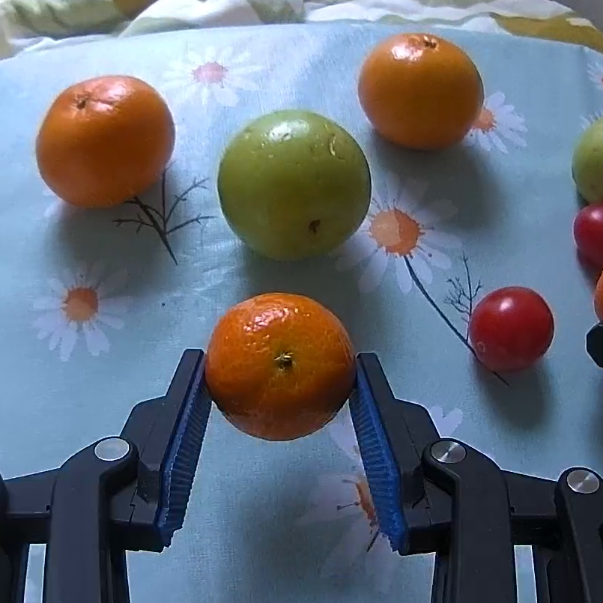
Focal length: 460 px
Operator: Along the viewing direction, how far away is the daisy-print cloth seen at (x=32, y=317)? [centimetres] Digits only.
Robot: 16.0
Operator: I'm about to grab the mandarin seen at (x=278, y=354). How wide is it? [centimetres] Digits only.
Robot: 3.5
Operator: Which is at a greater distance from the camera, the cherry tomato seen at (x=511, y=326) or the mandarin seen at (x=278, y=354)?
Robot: cherry tomato
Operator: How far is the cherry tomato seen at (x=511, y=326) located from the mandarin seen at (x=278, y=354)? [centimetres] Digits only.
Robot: 8.9
